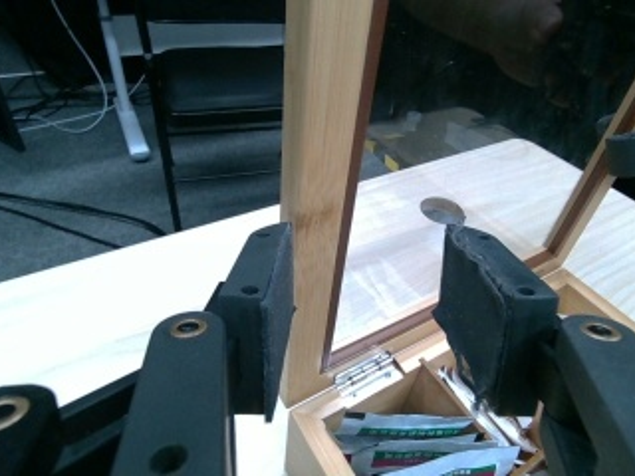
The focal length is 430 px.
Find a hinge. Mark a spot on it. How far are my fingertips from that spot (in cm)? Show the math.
Where the fingertips would meet: at (370, 266), depth: about 11.4 cm
Hinge: at (370, 375), depth: about 23.4 cm
Forward = object depth - fingertip depth = 23.4 - 11.4 = 12.0 cm
Right of the fingertips: about 1.0 cm
Down from the fingertips: about 6.8 cm
Distance = sqrt(forward^2 + right^2 + down^2) = sqrt(12.0^2 + 1.0^2 + 6.8^2) = 13.8 cm
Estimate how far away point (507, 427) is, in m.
0.227
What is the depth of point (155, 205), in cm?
141.1
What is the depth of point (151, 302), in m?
0.347
